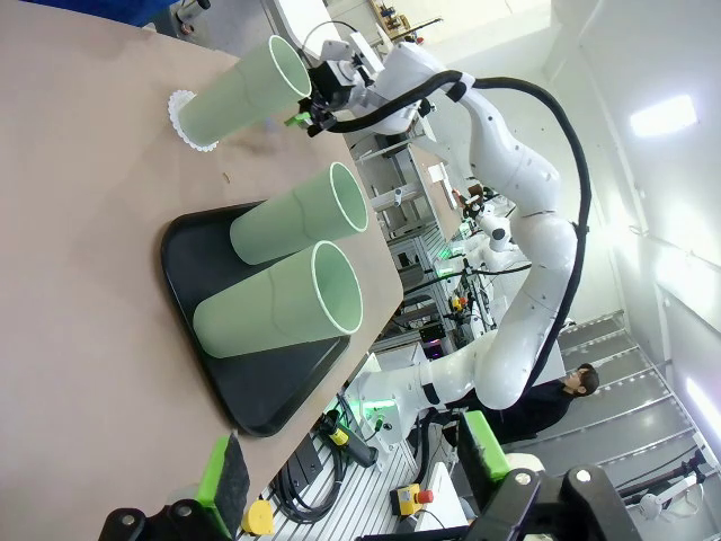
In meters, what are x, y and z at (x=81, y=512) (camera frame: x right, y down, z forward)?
(-0.209, 0.176, 0.214)

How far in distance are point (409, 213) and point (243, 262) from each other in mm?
2223

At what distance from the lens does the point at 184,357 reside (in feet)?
1.19

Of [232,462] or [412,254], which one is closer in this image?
[232,462]

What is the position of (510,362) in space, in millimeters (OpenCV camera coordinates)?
(308, 178, 790)

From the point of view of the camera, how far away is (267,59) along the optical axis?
14.87 inches

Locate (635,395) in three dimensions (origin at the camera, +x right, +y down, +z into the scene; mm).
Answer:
(2824, 1224, 3405)

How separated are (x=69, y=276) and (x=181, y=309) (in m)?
0.12

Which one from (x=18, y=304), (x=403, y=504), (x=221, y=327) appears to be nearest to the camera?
(x=18, y=304)

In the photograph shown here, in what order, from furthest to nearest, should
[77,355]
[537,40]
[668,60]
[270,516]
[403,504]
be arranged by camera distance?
1. [537,40]
2. [668,60]
3. [403,504]
4. [270,516]
5. [77,355]

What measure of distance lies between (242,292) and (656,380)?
455.2cm

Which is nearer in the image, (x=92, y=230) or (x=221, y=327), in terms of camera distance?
(x=92, y=230)

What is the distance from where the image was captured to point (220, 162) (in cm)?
48.3

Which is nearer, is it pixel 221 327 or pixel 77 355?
pixel 77 355

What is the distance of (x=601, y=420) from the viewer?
3376mm

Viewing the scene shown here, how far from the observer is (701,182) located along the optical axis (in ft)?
7.30

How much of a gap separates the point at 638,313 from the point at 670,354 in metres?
0.66

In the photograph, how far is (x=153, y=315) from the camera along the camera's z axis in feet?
1.12

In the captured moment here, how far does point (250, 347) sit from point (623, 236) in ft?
14.97

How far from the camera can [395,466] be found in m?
1.04

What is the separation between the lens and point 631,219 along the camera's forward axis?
11.507ft

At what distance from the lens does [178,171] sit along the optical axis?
411mm

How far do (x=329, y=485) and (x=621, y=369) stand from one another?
427.1cm
